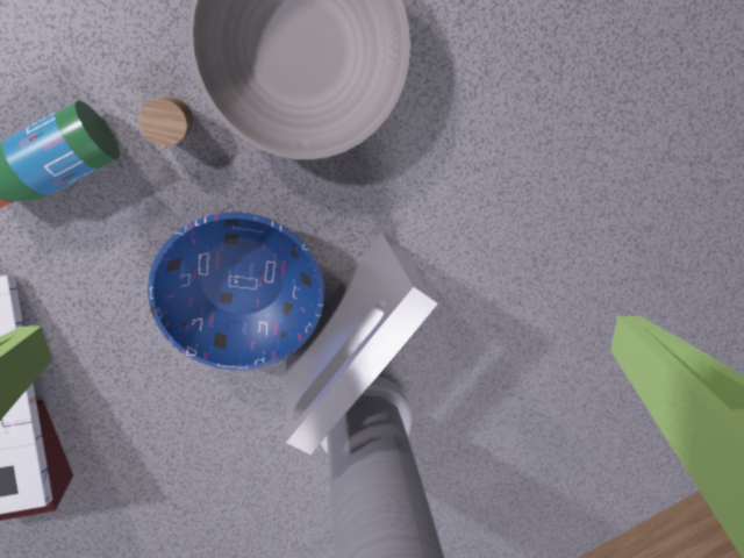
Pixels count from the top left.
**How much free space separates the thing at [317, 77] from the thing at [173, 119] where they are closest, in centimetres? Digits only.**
2.1

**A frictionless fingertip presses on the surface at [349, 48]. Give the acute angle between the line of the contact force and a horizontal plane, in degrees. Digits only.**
87

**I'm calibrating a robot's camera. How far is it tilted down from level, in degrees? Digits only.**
66

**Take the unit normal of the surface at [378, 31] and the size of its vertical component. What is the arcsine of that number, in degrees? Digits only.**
44

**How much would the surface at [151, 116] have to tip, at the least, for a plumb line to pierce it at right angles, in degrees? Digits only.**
0

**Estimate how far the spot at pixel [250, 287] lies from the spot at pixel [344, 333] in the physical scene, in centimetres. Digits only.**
10.3

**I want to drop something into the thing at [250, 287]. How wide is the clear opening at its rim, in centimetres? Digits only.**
12.2

